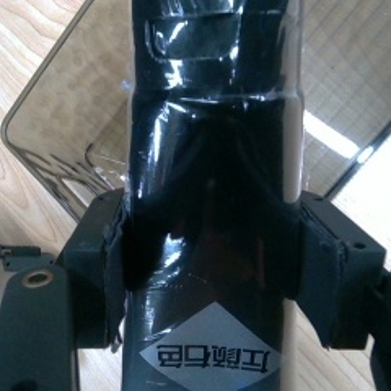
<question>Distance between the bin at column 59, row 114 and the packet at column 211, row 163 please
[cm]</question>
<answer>17.2 cm.</answer>
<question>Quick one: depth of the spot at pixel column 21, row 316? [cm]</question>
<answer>5.7 cm.</answer>
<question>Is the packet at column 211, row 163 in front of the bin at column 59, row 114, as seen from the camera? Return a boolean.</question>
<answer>True</answer>
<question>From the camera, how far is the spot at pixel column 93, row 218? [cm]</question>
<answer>8.2 cm.</answer>
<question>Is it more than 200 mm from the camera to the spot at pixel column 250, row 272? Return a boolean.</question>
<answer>False</answer>
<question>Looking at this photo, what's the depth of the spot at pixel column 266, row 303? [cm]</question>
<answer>8.1 cm.</answer>
